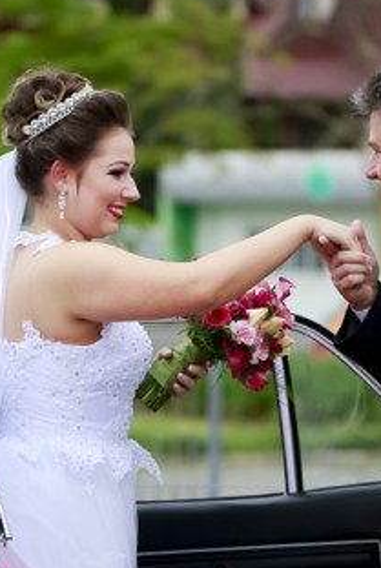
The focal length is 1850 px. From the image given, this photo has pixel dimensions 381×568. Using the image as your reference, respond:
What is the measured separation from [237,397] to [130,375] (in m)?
6.10

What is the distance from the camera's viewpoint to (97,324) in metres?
4.46

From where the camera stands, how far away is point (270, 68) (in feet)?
130

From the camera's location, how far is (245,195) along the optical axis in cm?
3779

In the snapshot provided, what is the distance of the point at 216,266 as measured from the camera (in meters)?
4.24

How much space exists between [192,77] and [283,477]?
2654 centimetres

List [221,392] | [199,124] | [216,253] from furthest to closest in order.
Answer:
[199,124] → [221,392] → [216,253]

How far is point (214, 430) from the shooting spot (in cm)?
1026

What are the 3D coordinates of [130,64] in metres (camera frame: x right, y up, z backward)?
(-0.92, 3.36, -28.39)

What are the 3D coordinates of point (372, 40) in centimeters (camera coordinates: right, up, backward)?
(373, 498, -3778)

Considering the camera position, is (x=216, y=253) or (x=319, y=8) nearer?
(x=216, y=253)

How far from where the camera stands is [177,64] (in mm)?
30836

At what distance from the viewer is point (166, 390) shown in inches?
189

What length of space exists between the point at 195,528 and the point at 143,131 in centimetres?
2813

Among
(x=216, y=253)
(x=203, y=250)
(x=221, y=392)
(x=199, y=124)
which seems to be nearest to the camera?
(x=216, y=253)

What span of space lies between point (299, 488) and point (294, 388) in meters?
0.29

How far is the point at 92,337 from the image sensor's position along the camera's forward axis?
4443 millimetres

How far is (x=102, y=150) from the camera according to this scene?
180 inches

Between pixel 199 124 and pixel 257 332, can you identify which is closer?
pixel 257 332

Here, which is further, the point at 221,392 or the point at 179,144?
the point at 179,144

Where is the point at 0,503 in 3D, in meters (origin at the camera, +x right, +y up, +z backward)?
(-0.40, -0.47, -3.96)

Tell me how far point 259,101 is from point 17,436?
34.5 metres

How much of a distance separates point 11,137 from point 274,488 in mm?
1205
